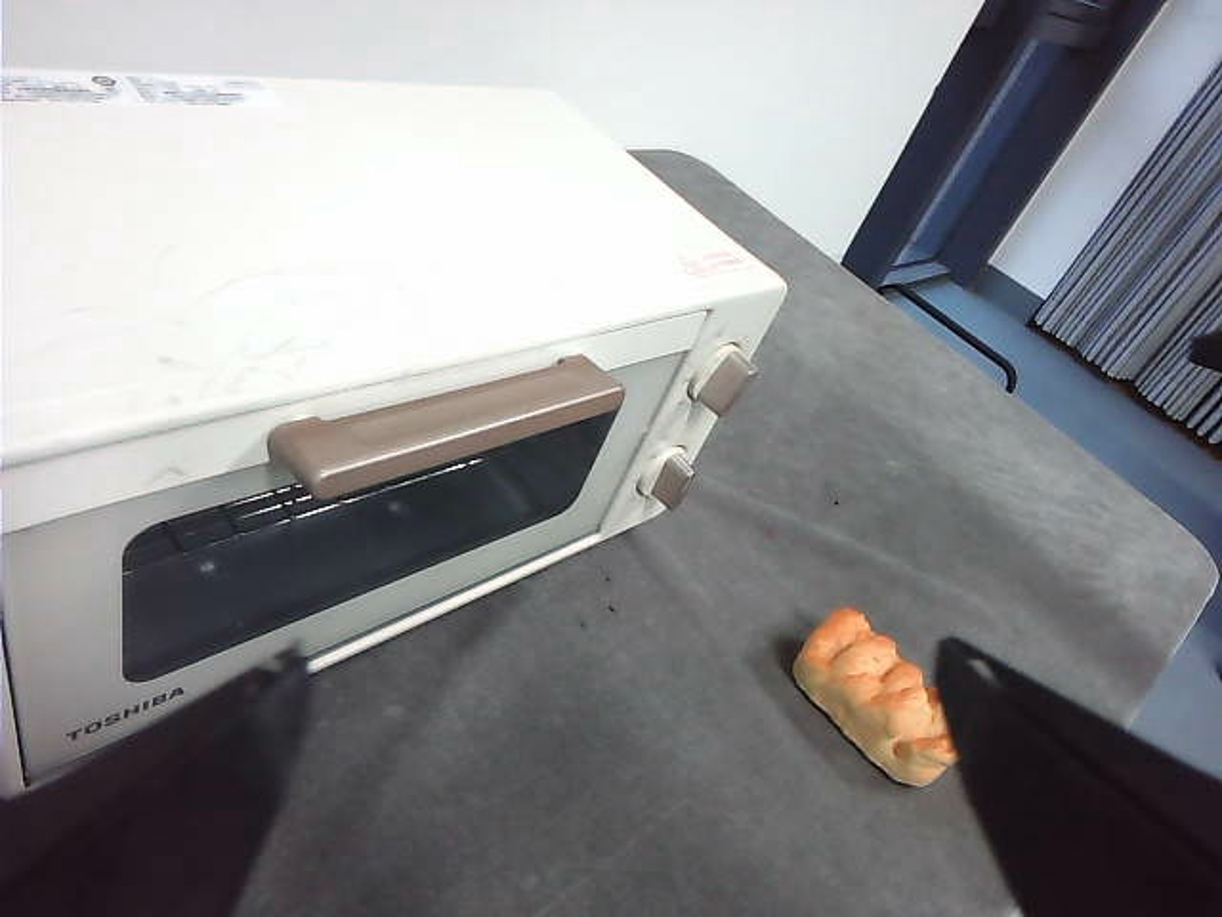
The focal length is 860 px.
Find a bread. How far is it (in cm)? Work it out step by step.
Position in the image: (873, 694)
Opposite edges: (844, 735), (914, 665)
Size in the image = √((914 - 844)² + (735 - 665)²) = 99 px
Real size ≈ 5.8 cm
Depth = focal length × real size / size in the image = 860 × 5.8 / 99 = 50.4 cm
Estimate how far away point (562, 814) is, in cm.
41.3
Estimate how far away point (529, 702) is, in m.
0.452
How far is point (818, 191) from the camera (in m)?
1.510
